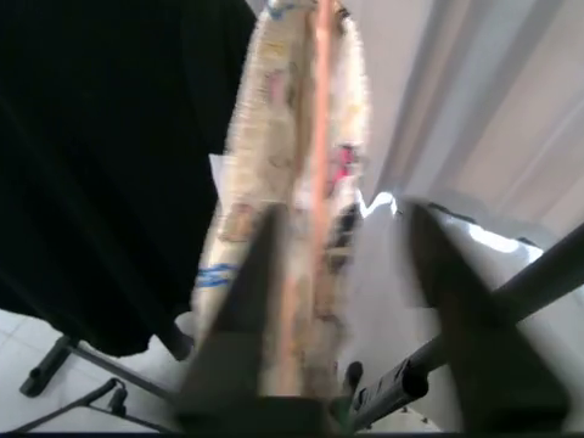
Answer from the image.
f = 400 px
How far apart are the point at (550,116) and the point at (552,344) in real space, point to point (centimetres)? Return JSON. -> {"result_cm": 68.0}
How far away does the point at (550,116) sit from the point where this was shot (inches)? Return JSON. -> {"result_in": 34.4}
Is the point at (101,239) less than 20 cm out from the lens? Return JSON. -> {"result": false}
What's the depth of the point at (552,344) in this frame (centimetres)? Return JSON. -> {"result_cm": 111.3}
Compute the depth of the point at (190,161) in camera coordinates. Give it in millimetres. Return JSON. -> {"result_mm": 467}
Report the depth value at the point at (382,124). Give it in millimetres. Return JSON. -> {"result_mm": 1062}
